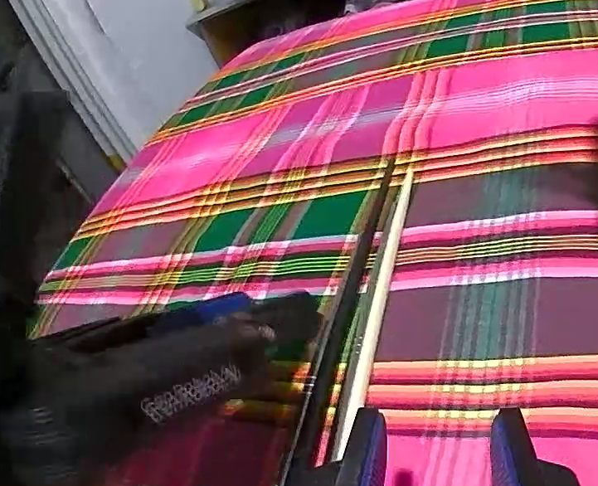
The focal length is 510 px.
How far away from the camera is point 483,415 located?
6.26 inches

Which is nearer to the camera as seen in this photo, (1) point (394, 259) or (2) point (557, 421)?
(2) point (557, 421)

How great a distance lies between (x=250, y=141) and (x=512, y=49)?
8.53 inches

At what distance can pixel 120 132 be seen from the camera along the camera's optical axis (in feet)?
4.48

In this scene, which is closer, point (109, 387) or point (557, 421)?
point (109, 387)

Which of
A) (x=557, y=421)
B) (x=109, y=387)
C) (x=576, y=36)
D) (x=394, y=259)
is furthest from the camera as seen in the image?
(x=576, y=36)

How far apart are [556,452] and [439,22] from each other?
1.418 feet

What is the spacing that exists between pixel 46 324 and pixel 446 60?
374 millimetres

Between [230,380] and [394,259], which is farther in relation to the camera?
[394,259]

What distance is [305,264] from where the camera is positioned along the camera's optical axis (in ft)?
0.87

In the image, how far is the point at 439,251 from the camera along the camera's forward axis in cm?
22.6

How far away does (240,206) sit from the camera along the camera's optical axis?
345 mm

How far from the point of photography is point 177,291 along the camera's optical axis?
30.8cm

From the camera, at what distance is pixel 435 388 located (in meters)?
0.18

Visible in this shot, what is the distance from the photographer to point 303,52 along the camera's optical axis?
1.802 ft

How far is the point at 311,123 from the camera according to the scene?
0.39 meters

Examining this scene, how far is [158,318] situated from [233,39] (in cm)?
145.5

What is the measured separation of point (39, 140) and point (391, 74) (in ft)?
1.06

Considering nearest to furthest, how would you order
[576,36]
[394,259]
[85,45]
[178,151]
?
1. [394,259]
2. [576,36]
3. [178,151]
4. [85,45]

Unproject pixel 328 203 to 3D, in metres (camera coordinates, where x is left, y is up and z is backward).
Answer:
(-0.016, 0.023, -0.297)

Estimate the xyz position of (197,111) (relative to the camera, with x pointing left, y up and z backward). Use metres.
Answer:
(0.117, 0.145, -0.551)

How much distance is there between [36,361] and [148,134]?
4.428 ft

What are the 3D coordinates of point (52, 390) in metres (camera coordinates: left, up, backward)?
(0.065, -0.034, -0.116)
